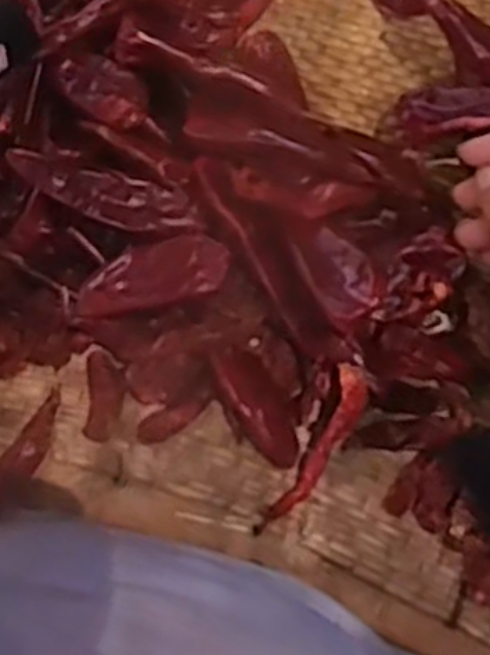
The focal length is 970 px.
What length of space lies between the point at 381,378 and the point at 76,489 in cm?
14.7

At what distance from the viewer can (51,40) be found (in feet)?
1.462

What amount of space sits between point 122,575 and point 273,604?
56 millimetres

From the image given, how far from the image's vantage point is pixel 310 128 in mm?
454

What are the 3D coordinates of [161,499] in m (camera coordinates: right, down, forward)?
(-0.037, 0.073, 0.436)

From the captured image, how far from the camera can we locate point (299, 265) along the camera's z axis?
0.441 m

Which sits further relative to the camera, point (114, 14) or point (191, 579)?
point (114, 14)

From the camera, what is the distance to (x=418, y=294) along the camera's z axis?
0.463 meters

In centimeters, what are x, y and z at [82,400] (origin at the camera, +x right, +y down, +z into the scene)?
(-7.4, 3.2, 44.2)

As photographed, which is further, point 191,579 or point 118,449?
point 118,449

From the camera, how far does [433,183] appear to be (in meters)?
0.502

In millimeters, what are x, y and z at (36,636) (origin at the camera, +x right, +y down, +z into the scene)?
(-64, 93, 310)

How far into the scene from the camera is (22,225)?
1.468 ft

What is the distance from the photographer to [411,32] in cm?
51.6

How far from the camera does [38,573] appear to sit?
33.2 centimetres

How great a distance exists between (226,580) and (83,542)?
0.053 m

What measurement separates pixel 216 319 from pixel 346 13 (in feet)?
0.656

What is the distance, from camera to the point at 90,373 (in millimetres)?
447

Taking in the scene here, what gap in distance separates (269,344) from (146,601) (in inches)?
5.22
